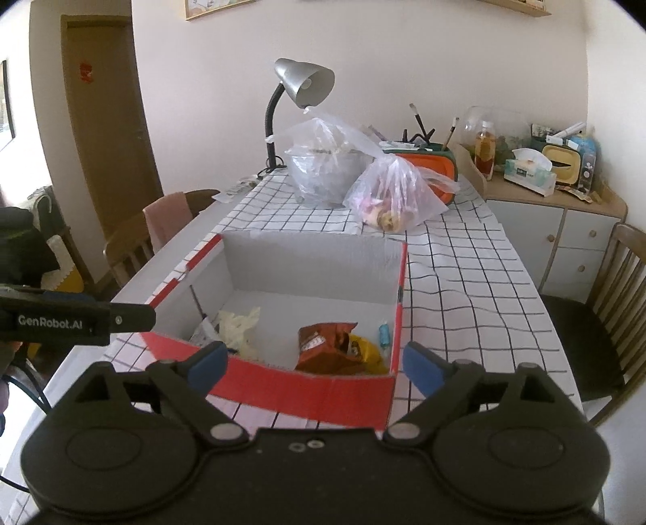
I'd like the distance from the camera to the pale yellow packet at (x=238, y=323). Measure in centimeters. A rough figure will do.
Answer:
35
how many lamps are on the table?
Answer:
just one
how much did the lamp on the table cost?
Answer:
can't tell from the photo
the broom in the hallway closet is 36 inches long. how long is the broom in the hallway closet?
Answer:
36 inches
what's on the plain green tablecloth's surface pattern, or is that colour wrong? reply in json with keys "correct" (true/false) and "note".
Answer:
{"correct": false, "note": "the tablecloth isn't plain green, it's white with a dark grid pattern"}
